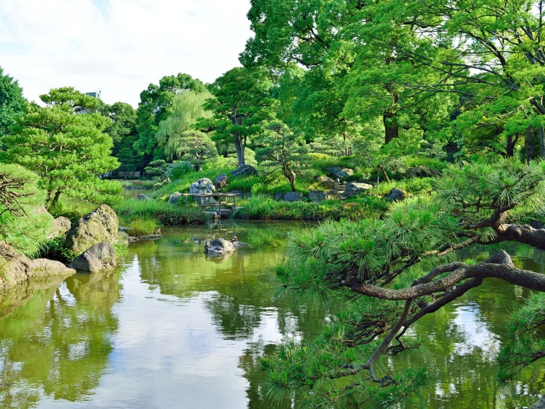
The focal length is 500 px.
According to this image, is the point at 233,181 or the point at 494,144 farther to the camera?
the point at 233,181

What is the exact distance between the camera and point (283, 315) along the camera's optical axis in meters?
6.92

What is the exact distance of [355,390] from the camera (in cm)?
340

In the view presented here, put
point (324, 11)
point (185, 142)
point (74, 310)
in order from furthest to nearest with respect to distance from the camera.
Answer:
point (185, 142) > point (324, 11) > point (74, 310)

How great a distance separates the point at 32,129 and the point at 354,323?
11.2 meters

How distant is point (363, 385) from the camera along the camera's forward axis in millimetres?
3461

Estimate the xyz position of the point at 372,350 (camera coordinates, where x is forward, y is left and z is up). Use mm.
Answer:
(4053, -813, -1183)

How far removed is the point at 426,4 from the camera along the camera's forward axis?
13308 mm

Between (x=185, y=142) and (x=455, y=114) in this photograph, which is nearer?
(x=455, y=114)

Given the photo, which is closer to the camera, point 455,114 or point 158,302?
point 158,302

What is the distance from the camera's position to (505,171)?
3.07m

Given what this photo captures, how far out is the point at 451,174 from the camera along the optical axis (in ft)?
10.6

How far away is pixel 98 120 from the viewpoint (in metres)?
14.4

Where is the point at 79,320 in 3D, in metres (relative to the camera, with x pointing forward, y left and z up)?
(6.84, 2.61, -1.57)

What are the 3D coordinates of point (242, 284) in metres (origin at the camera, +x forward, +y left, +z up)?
(8.92, 0.52, -1.42)

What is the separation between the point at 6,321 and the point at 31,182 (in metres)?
2.93

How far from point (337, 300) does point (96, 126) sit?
1311 cm

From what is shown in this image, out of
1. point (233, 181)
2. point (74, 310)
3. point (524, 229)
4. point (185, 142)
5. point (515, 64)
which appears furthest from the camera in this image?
point (185, 142)

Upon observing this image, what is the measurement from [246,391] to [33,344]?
9.25ft

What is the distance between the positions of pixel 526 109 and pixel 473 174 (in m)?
11.7

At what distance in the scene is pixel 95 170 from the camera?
13.0 metres

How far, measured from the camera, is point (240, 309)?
7.32m

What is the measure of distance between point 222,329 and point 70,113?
9.43 m
